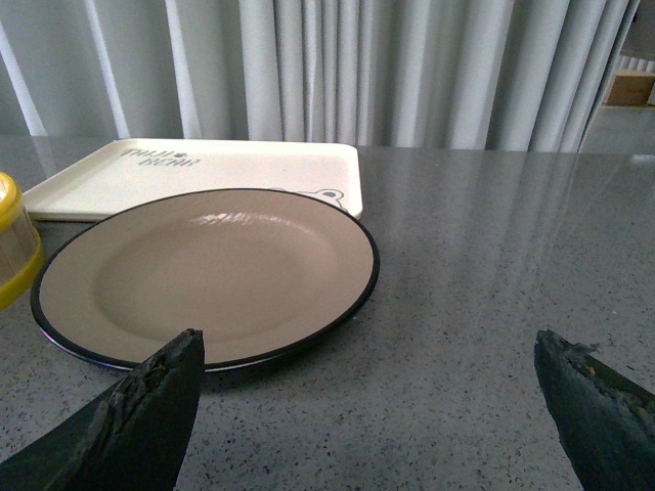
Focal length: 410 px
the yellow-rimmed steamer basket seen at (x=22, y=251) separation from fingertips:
340 millimetres.
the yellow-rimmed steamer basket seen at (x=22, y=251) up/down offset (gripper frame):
93 millimetres down.
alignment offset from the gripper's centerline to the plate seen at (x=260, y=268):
63 millimetres to the left; 108 millimetres down.
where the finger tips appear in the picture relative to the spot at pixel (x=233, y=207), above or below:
Below.
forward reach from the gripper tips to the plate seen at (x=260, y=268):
202 millimetres.
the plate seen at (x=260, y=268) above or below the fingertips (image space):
Above.
